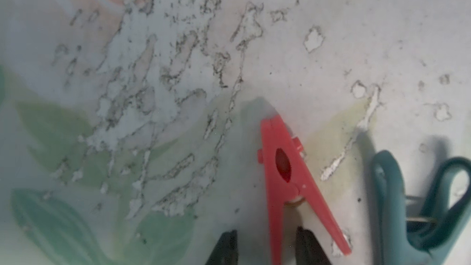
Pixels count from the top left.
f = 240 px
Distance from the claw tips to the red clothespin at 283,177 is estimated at 2.5 centimetres.
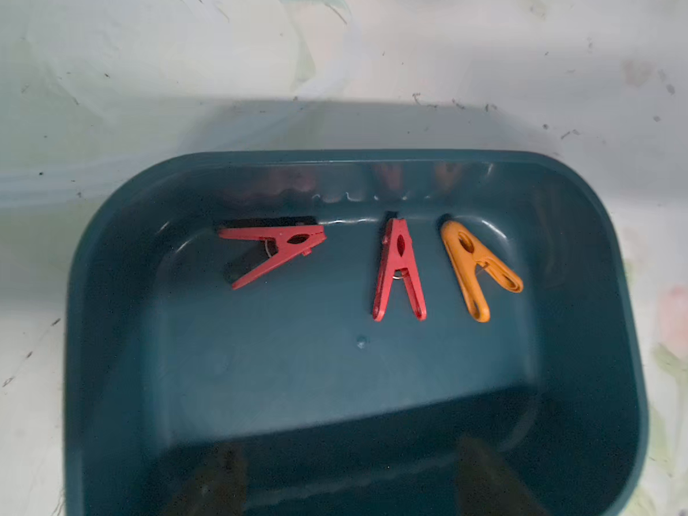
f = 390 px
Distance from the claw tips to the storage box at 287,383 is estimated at 11.9 centimetres.
